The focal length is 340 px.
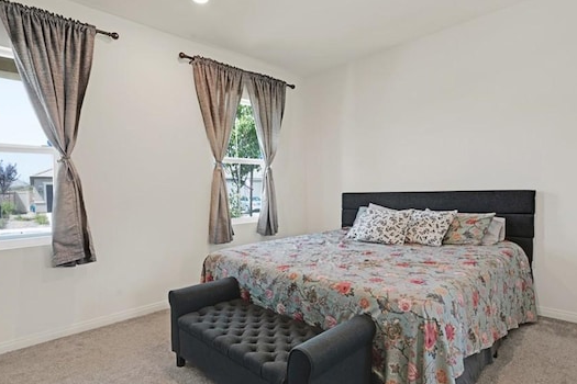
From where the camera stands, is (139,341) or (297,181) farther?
(297,181)

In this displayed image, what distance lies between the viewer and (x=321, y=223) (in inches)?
194

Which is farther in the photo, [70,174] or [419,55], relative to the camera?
[419,55]

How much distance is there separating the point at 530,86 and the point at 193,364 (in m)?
3.58

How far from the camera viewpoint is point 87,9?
3.12m

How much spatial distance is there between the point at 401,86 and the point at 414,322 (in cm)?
311

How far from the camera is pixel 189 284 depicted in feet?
12.5

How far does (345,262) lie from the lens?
2.41 meters

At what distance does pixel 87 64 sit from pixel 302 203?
310 cm

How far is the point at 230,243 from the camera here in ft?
13.5

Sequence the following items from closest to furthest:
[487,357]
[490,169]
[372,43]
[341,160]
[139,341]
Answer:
[487,357] < [139,341] < [490,169] < [372,43] < [341,160]

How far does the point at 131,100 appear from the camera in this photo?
11.1ft

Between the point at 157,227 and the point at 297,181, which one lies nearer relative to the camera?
the point at 157,227

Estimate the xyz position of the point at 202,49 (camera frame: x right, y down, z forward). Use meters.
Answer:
(-0.95, -1.59, 3.92)

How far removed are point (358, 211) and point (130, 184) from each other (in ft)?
8.20

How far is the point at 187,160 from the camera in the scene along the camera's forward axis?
3780 millimetres

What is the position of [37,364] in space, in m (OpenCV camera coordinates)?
(-1.74, 1.20, 2.45)

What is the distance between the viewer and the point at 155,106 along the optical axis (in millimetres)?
3538

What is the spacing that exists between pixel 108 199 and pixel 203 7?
1.94m

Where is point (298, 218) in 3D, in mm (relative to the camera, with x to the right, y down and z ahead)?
(153, 397, 5040)

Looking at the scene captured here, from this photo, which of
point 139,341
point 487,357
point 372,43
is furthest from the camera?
point 372,43

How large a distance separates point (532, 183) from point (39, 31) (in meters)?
4.32

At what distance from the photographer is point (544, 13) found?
2973 mm
